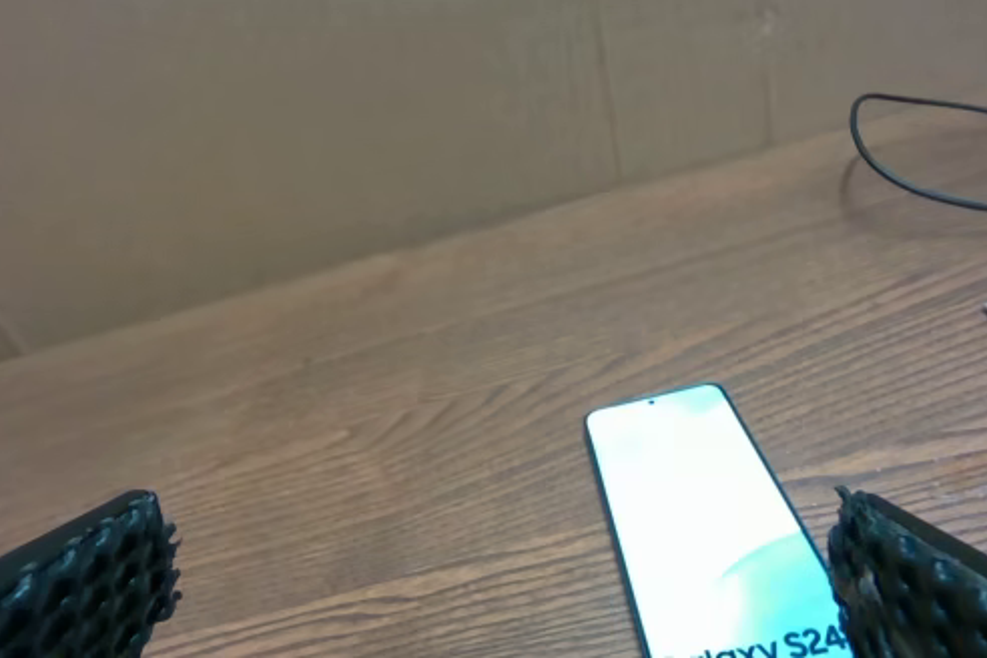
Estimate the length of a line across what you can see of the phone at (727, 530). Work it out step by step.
Physical span ≈ 7.4 cm
Edges: (619, 560), (794, 513)
Apparent span = √((794 − 619)² + (560 − 513)²) = 181 px
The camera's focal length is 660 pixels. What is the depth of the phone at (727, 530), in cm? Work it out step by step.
Distance from the camera = focal length × physical span / apparent span = 660 × 7.4 / 181 = 27.0 cm
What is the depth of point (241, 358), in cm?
52.2
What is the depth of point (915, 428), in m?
0.299
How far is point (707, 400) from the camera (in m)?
0.336
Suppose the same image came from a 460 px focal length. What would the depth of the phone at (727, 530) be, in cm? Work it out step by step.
Distance from the camera = focal length × physical span / apparent span = 460 × 7.4 / 181 = 18.8 cm
